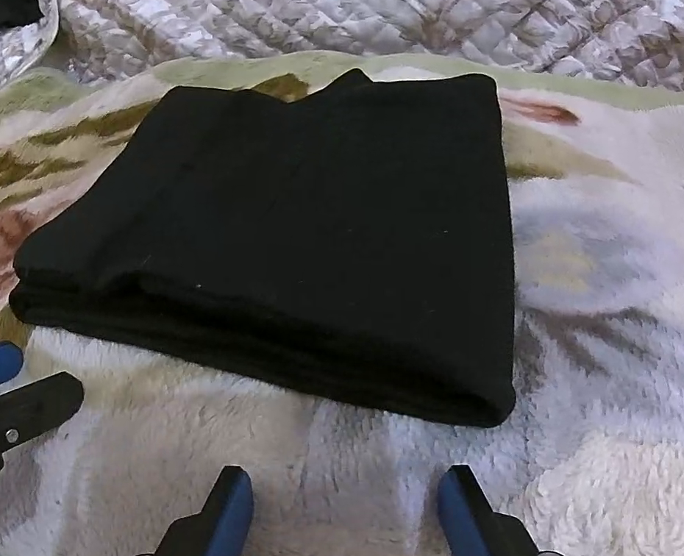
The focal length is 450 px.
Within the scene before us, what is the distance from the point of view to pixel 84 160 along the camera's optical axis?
1.047 feet

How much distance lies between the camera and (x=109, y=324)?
6.17 inches

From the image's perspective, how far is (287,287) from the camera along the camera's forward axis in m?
0.128

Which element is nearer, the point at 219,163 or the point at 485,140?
the point at 485,140

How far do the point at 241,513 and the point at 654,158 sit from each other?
29.7 cm

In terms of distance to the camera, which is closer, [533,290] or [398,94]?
[533,290]

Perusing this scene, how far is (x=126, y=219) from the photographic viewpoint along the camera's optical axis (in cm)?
17.7

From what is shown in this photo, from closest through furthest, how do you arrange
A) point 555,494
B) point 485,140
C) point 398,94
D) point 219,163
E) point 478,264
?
point 555,494, point 478,264, point 485,140, point 219,163, point 398,94

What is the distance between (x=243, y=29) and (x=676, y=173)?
0.414m

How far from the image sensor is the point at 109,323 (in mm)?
156

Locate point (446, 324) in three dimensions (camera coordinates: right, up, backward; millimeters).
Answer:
(28, -12, -121)

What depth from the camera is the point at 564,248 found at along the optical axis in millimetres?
176

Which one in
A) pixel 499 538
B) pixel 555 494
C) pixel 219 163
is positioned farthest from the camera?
pixel 219 163

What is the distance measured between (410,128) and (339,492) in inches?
6.34

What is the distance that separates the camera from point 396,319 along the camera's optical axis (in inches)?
4.76

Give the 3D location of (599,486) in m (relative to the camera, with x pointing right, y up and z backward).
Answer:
(0.072, -0.054, -0.101)

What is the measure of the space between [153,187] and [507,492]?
0.192 metres

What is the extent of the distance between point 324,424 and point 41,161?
1.105ft

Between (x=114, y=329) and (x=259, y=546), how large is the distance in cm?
10.1

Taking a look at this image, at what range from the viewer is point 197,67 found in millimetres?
400

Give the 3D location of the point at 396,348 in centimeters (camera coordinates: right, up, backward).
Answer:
(1.4, -1.8, -11.6)

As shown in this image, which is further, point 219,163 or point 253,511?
point 219,163

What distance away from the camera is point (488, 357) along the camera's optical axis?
0.115 metres
